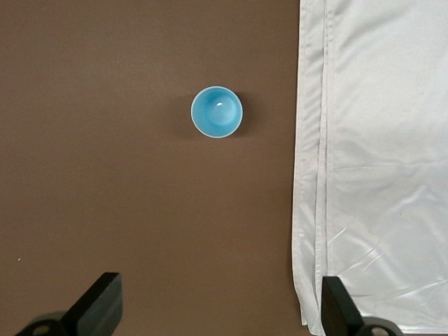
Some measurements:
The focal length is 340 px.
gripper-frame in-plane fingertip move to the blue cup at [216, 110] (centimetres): left by 4, then up by 11
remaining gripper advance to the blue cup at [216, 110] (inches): 17
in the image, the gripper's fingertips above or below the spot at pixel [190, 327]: above
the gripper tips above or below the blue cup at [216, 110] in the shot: below
